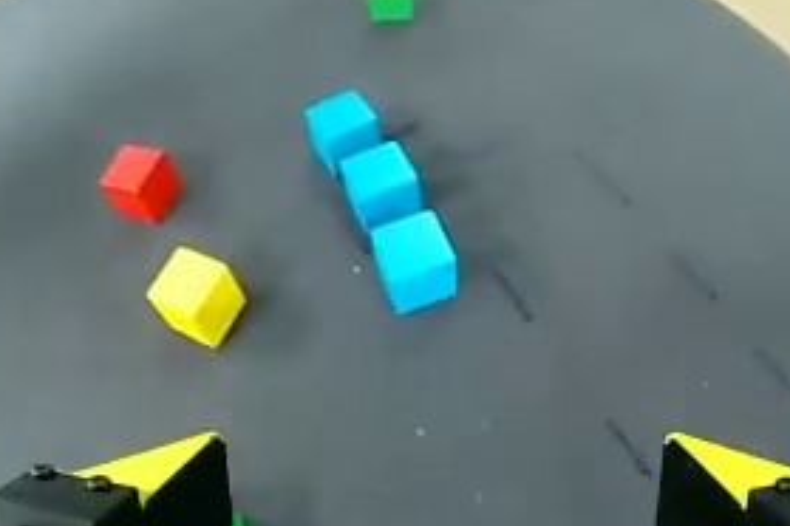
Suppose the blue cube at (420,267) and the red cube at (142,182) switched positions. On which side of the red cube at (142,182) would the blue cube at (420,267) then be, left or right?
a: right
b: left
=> b
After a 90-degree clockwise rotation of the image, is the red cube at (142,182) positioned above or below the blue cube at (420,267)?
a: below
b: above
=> b
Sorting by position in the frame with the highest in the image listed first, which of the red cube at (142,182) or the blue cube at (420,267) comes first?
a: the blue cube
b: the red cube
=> b
